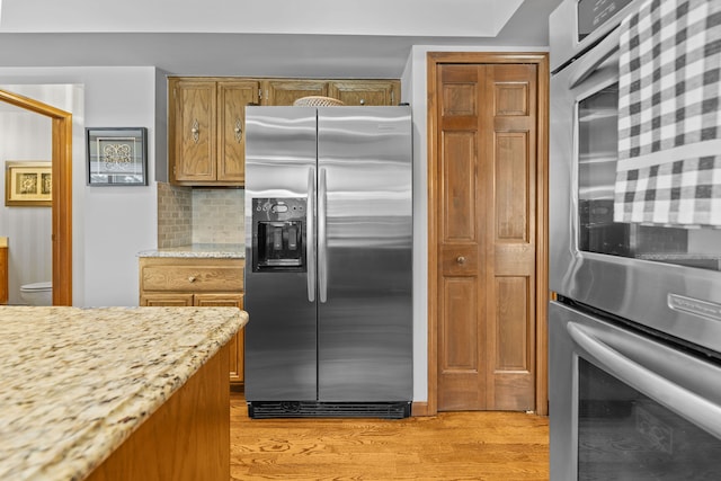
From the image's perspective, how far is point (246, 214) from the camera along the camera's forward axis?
2676 millimetres

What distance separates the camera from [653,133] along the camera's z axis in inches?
28.8

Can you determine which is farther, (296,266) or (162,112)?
(162,112)

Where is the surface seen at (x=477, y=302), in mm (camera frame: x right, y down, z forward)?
(699, 372, 2787)

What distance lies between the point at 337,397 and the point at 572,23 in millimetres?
2252

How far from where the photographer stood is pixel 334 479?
206 cm

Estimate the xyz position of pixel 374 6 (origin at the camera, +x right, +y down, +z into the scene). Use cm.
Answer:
(8, -131, 259)

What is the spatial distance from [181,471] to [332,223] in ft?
6.54

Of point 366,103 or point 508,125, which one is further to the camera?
point 366,103

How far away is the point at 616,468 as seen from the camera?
0.88 meters

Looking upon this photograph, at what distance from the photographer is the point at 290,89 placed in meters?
3.34

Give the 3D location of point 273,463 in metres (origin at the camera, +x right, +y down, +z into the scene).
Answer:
(-0.41, 1.05, 2.19)

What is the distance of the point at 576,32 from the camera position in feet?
3.39

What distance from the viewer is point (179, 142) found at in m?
3.34

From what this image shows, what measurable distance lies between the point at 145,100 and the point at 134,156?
385mm

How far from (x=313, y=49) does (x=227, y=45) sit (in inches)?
20.3

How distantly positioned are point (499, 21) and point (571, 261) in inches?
75.3

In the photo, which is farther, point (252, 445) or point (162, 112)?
point (162, 112)

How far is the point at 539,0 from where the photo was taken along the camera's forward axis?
2152mm

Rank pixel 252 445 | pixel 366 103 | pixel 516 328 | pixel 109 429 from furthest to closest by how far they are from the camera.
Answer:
1. pixel 366 103
2. pixel 516 328
3. pixel 252 445
4. pixel 109 429

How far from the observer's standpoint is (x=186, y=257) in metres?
2.94

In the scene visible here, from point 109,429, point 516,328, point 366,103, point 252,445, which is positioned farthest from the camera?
point 366,103

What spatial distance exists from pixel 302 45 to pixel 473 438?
2422 mm
